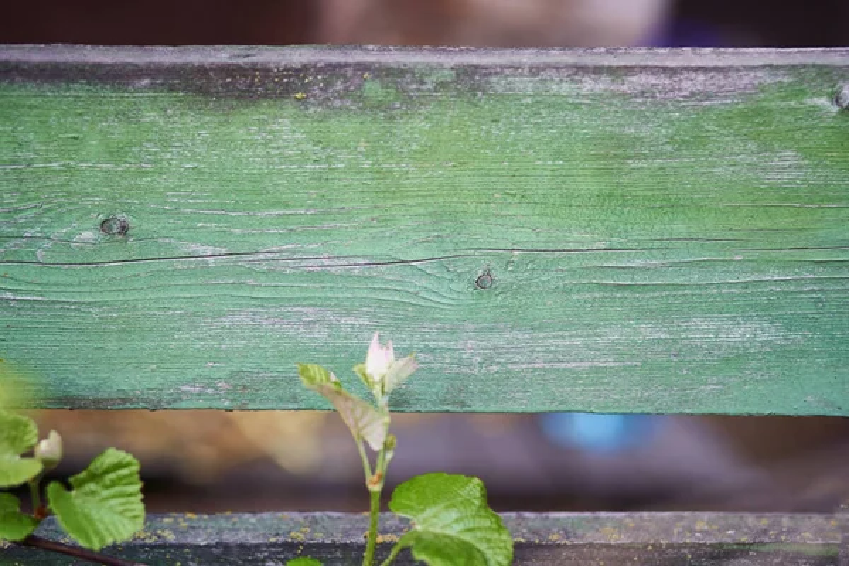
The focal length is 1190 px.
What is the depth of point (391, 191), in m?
0.437
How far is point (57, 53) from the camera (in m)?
0.426
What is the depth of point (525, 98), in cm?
43.0
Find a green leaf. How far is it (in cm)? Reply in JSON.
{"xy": [101, 501], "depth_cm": 39.2}
